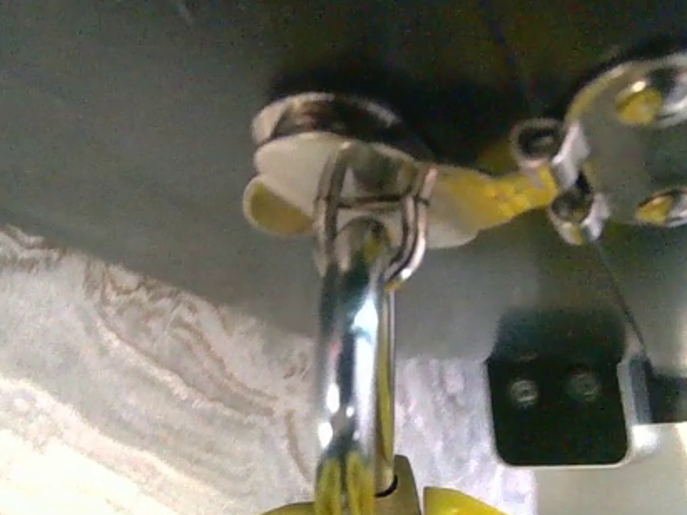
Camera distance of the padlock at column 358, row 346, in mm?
About 59 millimeters.
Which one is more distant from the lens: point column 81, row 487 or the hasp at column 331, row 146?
Point column 81, row 487 is the more distant one.
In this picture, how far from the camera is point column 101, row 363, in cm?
The depth is 11.9 centimeters.
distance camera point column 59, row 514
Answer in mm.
I'd estimate 111 millimeters.
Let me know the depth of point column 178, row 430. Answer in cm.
Roughly 13.6 centimeters from the viewpoint.
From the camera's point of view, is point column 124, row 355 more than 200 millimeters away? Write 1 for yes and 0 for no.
0
